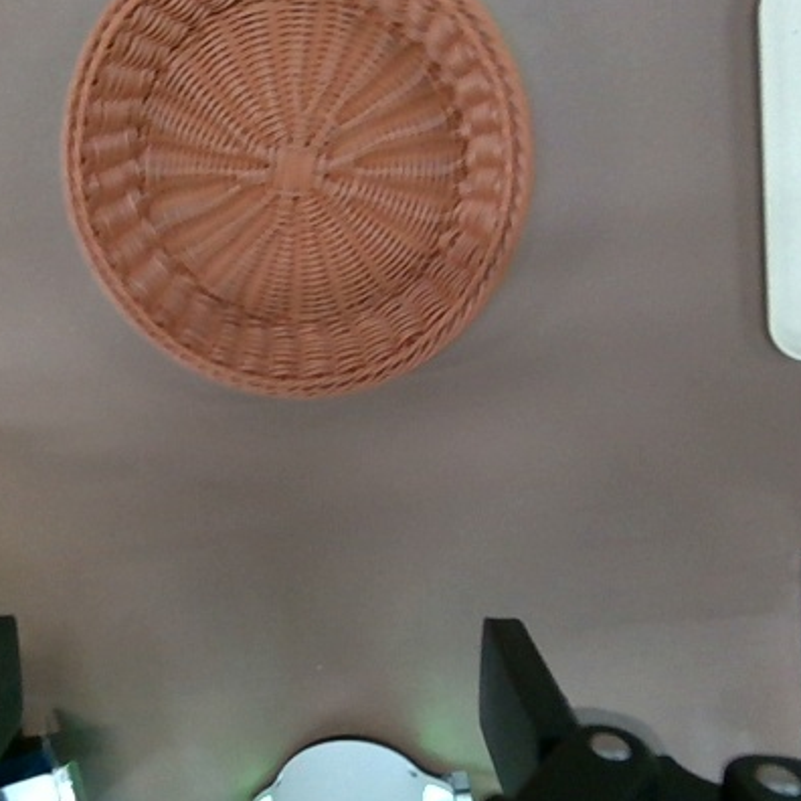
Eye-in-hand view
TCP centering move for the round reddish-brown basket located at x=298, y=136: right by 0.3 centimetres / up by 15.0 centimetres
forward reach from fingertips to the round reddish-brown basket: 38.1 centimetres
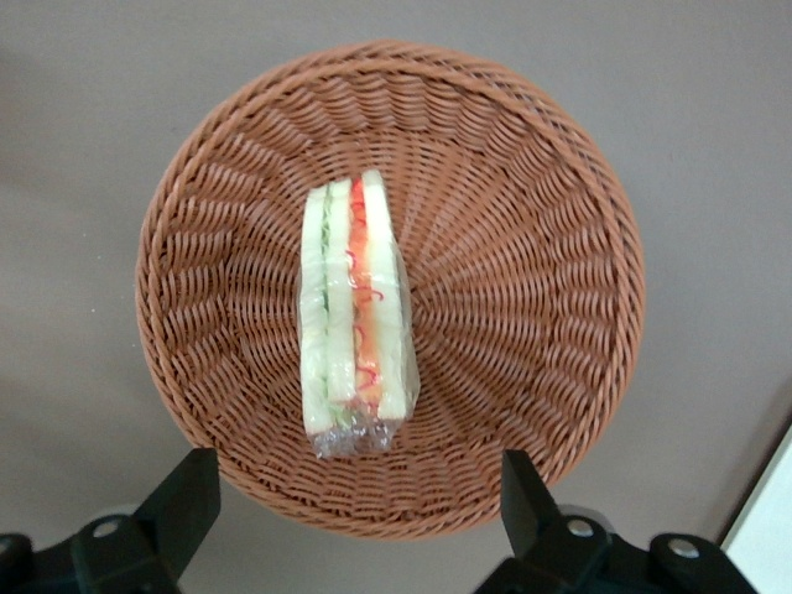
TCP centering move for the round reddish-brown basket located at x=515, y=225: right by 8.6 centimetres / up by 7.7 centimetres
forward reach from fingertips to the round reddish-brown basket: 15.4 centimetres
